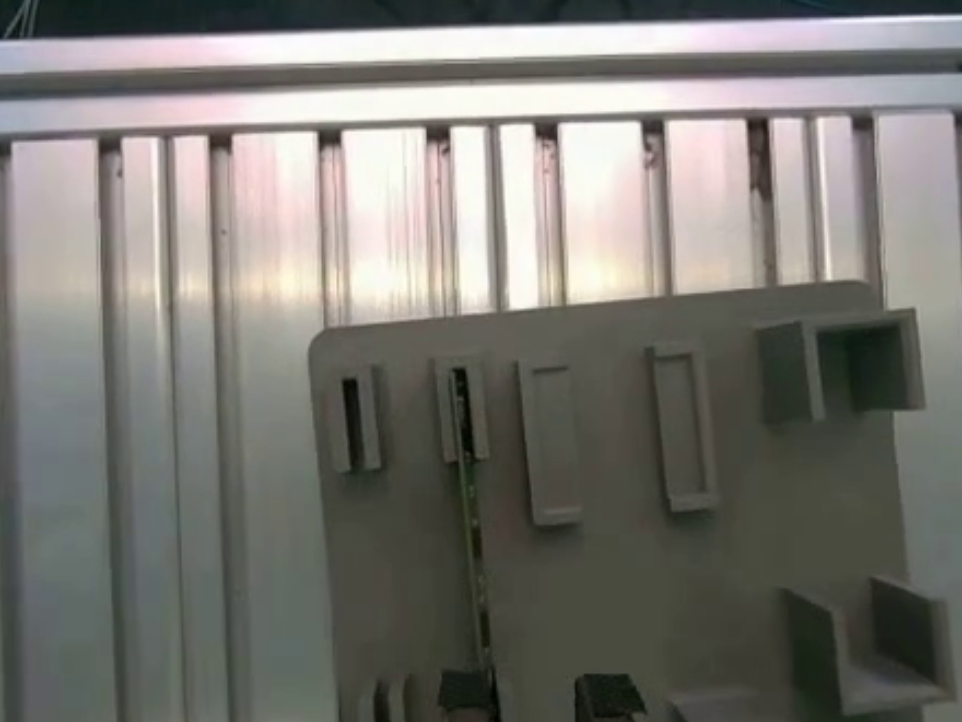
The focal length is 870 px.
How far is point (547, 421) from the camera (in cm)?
29.8
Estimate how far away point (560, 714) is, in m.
0.305
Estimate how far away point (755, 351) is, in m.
0.311
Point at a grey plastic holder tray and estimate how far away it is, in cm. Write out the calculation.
Position in the image: (685, 473)
Edge pixels: (335, 610), (903, 557)
Apparent size = √((903 − 335)² + (610 − 557)²) = 570 px
Real size ≈ 20.4 cm
Depth = focal length × real size ÷ apparent size = 870 × 20.4 ÷ 570 = 31.1 cm
